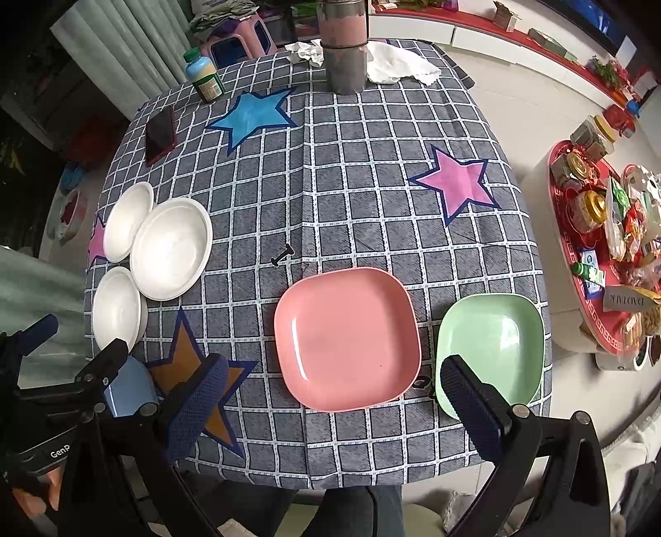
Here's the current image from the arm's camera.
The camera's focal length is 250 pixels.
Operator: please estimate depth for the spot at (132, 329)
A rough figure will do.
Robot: 28 cm
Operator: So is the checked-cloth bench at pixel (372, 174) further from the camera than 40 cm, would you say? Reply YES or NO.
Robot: NO
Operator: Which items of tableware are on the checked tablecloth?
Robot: Three white bowls, a pink dish, a green dish and a metallic cup-like container
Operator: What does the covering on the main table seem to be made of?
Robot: It seems to be made of woven or printed fabric.
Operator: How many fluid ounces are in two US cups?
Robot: 16 fluid ounces
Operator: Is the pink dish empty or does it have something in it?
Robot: The pink dish is empty.
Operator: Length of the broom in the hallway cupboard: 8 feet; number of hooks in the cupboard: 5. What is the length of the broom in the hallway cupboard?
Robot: The broom is 8 feet long.
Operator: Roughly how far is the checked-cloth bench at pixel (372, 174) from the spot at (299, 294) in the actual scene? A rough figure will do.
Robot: 18 cm
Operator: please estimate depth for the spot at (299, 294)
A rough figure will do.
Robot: 27 cm
